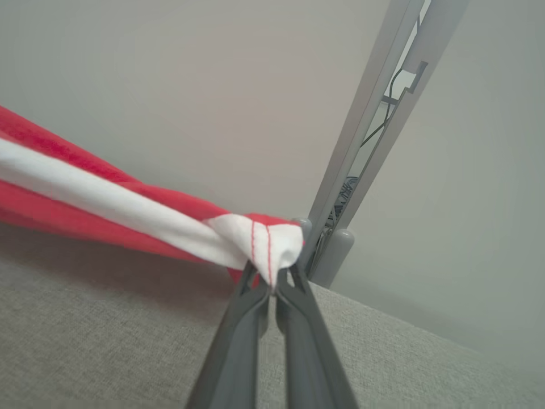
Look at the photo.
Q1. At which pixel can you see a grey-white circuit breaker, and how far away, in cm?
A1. Not in this picture.

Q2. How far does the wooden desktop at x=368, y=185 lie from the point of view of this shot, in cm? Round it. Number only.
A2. No wooden desktop in this image.

Q3. The grey metal post at x=377, y=113 is how far from the camera, in cm? Round it. Number only.
A3. 37

Q4. Compute the depth of the spot at pixel x=157, y=345 in camera coordinates. Report lengths in cm. Round it. Number only.
A4. 14

Q5. In three-dimensional space, how far apart are the spot at pixel x=463, y=69 and the spot at pixel x=210, y=326, in cm? Round it. Number only.
A5. 37

